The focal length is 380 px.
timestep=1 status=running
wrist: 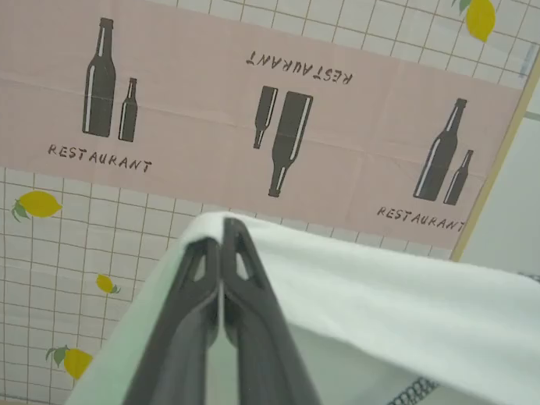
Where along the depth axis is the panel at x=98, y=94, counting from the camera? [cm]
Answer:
Somewhere near 59.0 cm.
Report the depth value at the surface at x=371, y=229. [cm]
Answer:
About 76.1 cm from the camera.
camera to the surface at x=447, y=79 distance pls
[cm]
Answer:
I'd estimate 69.3 cm.
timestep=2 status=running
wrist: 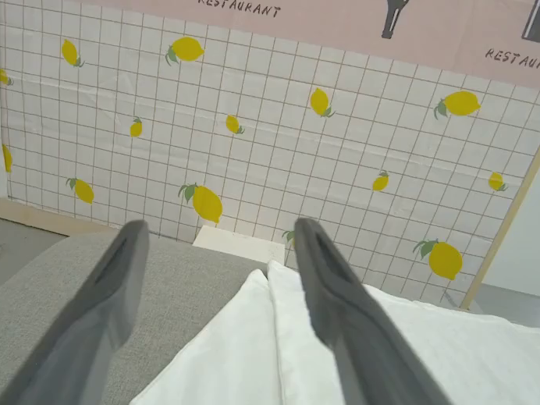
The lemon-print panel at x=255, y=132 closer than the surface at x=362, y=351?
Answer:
No
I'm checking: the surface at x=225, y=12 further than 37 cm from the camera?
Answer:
Yes
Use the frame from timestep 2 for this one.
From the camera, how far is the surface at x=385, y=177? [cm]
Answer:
93.5 cm from the camera.
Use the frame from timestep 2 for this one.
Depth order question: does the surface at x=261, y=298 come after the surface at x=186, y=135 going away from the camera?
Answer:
No
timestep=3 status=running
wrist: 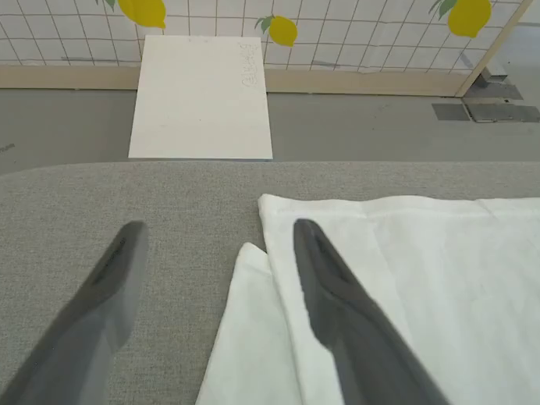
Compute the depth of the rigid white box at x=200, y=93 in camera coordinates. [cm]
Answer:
Around 64.6 cm.
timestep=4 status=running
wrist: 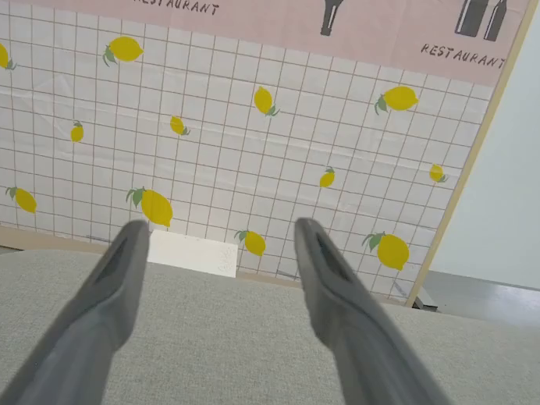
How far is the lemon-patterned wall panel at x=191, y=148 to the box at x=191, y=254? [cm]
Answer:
My estimate is 24.9 cm.
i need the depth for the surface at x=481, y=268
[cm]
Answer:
The depth is 126.1 cm.
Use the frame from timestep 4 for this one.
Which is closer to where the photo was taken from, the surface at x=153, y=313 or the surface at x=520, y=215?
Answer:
The surface at x=153, y=313 is nearer the lens.
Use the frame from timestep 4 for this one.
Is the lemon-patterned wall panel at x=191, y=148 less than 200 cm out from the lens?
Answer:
Yes
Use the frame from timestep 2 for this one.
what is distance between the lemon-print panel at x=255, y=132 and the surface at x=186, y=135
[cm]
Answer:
Roughly 16.7 cm in a straight line.
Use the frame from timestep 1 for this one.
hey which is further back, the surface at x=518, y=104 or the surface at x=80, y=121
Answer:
The surface at x=518, y=104 is further.
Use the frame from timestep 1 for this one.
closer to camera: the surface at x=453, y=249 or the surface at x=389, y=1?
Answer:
The surface at x=389, y=1 is closest.
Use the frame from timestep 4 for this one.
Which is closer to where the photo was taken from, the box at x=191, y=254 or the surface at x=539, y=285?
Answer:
the box at x=191, y=254
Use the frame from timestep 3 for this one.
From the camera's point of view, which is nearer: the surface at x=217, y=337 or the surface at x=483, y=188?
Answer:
The surface at x=217, y=337 is nearer the lens.
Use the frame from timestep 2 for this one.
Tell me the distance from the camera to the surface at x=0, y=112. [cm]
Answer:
Roughly 90.8 cm from the viewpoint.
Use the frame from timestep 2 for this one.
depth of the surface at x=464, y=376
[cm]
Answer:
It's 35.6 cm away.
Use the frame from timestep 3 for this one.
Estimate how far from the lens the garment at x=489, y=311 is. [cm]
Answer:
26.9 cm or so.
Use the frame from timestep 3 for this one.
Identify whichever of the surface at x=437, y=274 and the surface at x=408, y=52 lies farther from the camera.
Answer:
It would be the surface at x=408, y=52.
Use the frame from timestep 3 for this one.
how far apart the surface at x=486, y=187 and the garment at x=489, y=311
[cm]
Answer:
I get 11.3 cm.
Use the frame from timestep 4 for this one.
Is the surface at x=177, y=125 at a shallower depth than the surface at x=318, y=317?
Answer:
No
